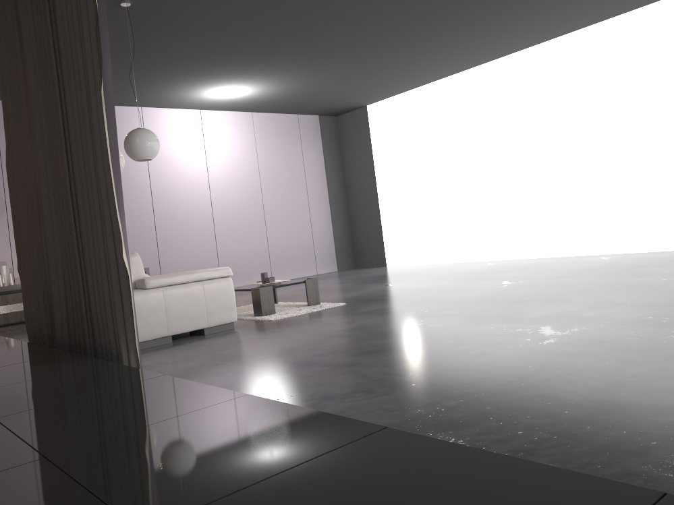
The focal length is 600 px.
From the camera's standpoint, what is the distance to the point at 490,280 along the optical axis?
21.3 feet

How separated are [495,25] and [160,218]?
5529mm

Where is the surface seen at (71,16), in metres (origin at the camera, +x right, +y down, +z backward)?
(-1.26, -1.12, -2.77)

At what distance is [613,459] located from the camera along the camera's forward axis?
163 centimetres

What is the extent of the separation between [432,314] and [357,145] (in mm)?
7151

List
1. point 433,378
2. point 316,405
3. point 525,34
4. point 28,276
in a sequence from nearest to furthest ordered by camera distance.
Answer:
1. point 316,405
2. point 433,378
3. point 28,276
4. point 525,34

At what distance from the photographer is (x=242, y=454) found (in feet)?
3.74

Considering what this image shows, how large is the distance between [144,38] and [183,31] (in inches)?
17.3

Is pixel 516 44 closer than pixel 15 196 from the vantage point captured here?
No

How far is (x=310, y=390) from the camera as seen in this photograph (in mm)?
2747

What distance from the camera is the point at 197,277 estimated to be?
489 centimetres

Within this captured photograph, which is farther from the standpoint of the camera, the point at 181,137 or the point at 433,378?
the point at 181,137

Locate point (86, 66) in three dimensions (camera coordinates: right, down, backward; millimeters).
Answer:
(-1129, -837, -2646)

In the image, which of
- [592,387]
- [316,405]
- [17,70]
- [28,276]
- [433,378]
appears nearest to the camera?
[592,387]

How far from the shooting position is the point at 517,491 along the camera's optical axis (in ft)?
2.80

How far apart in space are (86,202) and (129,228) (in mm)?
6304

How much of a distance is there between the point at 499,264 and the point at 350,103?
413 cm

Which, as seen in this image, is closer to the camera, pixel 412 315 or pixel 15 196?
pixel 15 196

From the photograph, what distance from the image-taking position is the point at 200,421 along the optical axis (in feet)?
4.56

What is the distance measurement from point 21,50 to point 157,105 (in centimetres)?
573

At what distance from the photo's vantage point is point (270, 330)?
4.77 m

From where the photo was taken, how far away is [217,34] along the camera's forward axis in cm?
636

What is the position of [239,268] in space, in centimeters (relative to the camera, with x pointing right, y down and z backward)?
(-163, 27, -1000)
